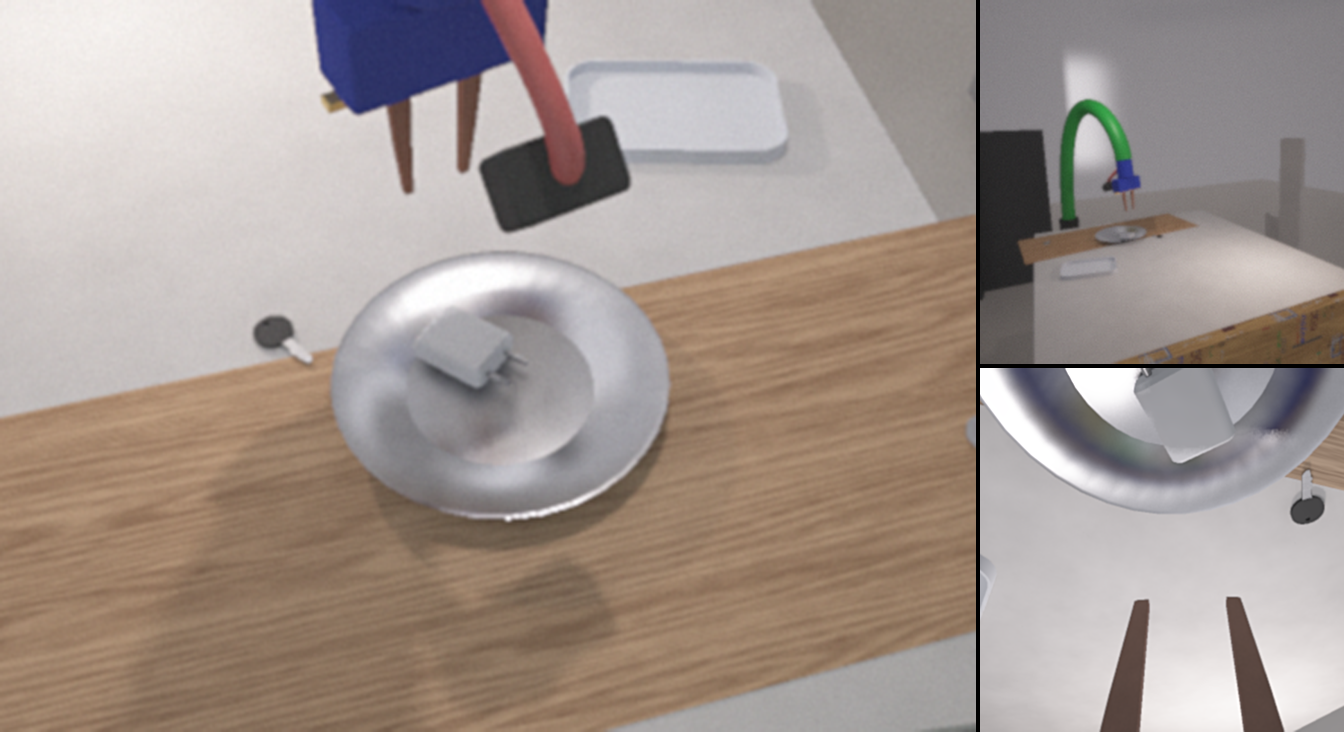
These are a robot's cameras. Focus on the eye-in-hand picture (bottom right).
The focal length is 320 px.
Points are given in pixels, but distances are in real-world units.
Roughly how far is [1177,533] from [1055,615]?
0.16 m

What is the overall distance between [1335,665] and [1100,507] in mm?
395

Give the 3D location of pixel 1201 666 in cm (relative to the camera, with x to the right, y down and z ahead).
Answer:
(5.2, 15.5, 42.1)

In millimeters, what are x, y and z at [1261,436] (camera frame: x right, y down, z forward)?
(59, -68, 185)

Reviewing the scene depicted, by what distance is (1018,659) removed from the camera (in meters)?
0.40

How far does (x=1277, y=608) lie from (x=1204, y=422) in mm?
229

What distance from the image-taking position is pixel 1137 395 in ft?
0.53

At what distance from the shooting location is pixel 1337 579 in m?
0.29

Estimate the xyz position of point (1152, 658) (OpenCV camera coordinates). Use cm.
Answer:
(-1.1, 13.6, 40.2)

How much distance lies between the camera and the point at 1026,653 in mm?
387

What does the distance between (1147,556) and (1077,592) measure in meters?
0.08

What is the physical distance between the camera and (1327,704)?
53.7cm

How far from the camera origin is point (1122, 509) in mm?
238

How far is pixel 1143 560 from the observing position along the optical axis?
276mm

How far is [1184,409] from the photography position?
163 millimetres

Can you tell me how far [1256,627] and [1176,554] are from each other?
0.15m

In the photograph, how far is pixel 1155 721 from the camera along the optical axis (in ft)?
1.86
